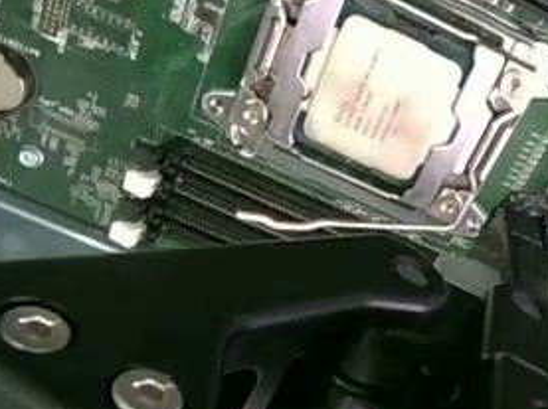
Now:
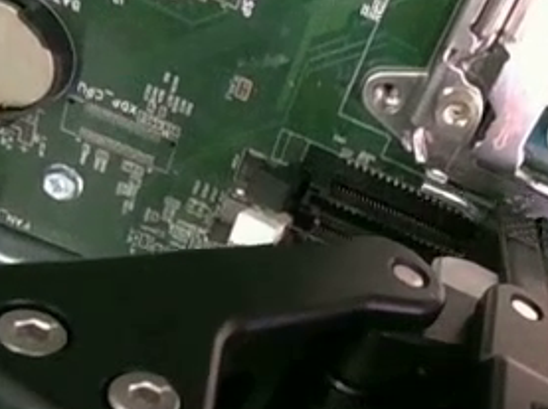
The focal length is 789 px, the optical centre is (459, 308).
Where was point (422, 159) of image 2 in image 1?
[237, 142]
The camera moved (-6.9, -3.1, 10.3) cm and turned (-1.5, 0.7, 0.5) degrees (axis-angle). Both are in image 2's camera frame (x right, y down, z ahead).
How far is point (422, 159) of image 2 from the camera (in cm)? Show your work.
Same point in image 1: (237, 142)
Lens distortion: small
Without the rotation = (237, 142) rotated by (1.5, -0.7, -0.5) degrees = (224, 122)
Parallax in x = 224 - 422 = -198 px
Pixels from centre = 224 - 459 = -235 px
Depth = (focal length * move right - pixels from centre * move ahead) / parallax = (789 * (-6.9) - (-235) * 10.3) / (-198) = (-5444.1 - (-2420.5)) / (-198) = -3023.6 / (-198) = 15.3 cm
